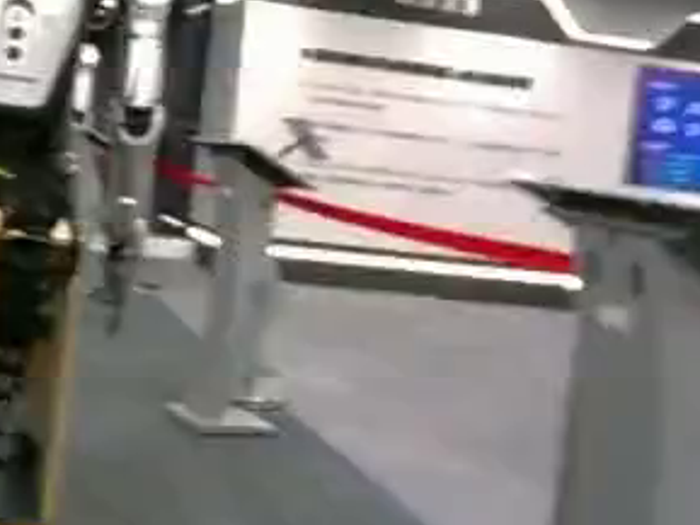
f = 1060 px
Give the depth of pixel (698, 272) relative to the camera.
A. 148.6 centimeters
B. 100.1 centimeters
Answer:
A
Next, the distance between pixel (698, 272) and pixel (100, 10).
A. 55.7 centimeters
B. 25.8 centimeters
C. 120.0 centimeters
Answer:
C
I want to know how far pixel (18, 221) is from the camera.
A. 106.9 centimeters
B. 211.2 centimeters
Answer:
B
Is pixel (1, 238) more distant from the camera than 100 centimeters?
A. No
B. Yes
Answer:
B
